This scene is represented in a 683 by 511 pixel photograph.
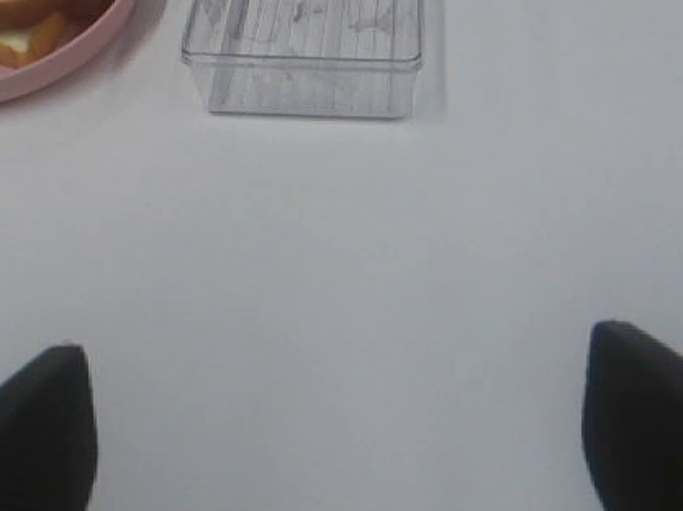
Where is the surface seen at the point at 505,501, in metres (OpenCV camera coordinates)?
(0.067, 0.101, 0.354)

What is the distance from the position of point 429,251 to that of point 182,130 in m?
0.162

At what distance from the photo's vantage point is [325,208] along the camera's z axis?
1.430 ft

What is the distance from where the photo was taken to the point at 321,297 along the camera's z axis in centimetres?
40.7

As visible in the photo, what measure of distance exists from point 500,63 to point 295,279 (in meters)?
0.193

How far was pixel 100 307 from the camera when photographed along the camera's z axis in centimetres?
40.6

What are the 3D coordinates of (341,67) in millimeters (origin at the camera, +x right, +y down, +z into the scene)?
(0, -101, 433)

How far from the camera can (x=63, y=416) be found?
10.8 cm

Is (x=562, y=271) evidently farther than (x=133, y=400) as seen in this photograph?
Yes

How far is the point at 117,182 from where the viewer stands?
1.470ft

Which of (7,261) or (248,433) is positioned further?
(7,261)

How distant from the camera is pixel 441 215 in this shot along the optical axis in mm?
433

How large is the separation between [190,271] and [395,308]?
10.5 centimetres

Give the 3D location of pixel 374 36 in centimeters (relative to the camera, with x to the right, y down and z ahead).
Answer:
(2.1, -13.8, 50.6)

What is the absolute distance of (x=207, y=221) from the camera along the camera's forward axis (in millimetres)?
433

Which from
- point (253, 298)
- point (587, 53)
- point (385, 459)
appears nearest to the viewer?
point (385, 459)

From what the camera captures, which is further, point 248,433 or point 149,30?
point 149,30

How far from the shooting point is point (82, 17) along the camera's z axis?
1.644 ft

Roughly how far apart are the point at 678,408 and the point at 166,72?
44.4 centimetres

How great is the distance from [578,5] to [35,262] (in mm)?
364

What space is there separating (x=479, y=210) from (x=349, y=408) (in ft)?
0.422

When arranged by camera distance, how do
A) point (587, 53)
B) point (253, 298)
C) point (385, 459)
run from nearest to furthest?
point (385, 459) → point (253, 298) → point (587, 53)

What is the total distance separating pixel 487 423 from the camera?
14.63 inches
